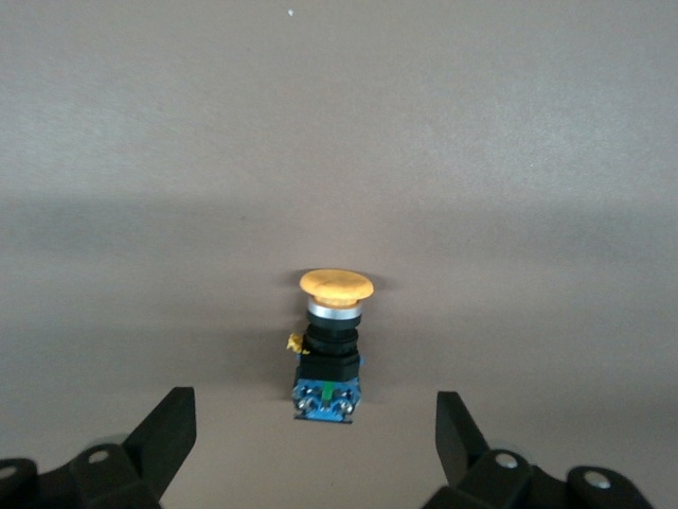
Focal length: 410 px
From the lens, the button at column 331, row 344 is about 8 inches away.
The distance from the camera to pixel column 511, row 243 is 9 inches.
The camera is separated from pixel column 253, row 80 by 8 inches.
